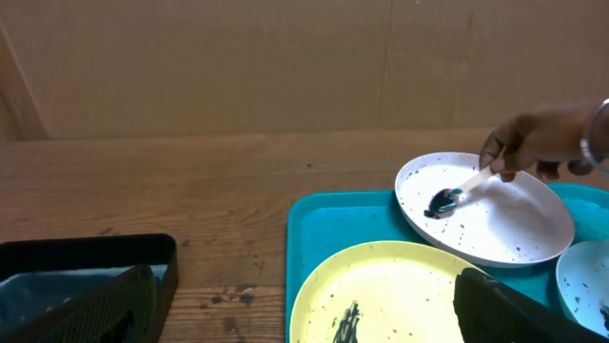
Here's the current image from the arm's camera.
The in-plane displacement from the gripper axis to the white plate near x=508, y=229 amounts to 0.229 metres right and 0.137 metres down.
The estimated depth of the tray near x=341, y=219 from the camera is 0.376 metres.
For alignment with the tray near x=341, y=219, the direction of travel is right.
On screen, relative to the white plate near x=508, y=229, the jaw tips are lower.
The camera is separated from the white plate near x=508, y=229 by 0.345 metres.
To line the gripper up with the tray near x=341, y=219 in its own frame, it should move 0.043 metres right and 0.144 metres down.
